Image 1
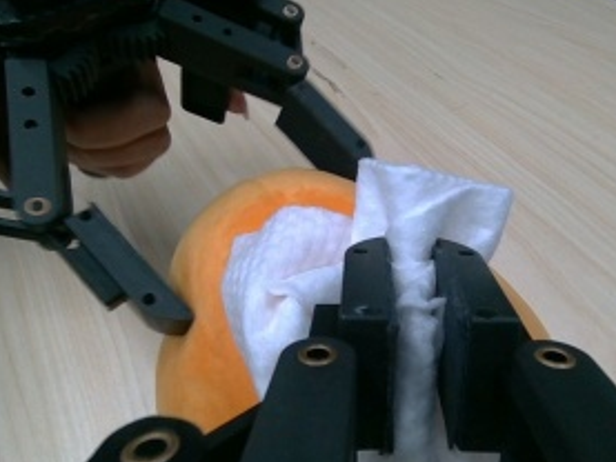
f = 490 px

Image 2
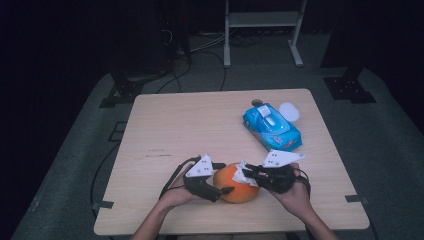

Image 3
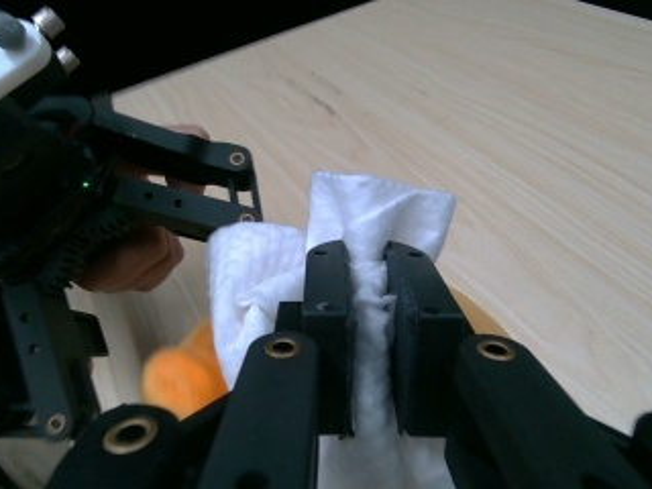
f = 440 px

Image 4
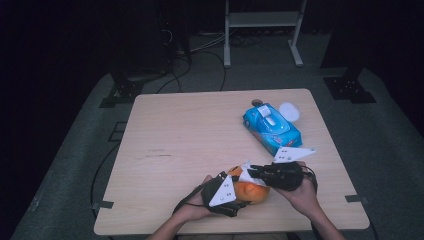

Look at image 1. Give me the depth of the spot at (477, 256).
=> Around 9.1 centimetres.
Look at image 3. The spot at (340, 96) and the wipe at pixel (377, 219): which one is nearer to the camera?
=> The wipe at pixel (377, 219), it seems.
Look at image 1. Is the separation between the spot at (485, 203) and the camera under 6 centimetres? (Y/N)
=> N.
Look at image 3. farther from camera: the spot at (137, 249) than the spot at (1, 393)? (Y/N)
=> Y.
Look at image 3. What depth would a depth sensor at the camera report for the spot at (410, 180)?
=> Looks like 32.3 centimetres.
